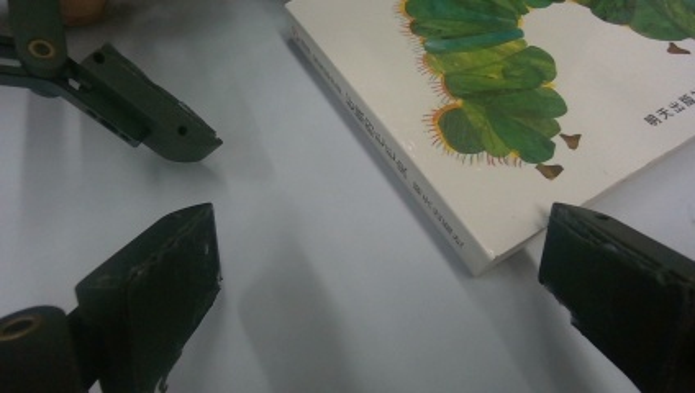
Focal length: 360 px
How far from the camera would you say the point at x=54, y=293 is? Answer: 0.110 metres
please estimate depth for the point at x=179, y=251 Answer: 0.070 metres
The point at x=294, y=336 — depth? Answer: 0.099 metres
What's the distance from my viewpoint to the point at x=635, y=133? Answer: 0.101 metres
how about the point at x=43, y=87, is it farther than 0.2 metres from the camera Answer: nope
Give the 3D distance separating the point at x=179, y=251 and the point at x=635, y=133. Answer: 0.123 metres
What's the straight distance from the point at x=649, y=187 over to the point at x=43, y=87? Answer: 0.180 metres
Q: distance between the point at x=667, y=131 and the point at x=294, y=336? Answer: 0.118 metres
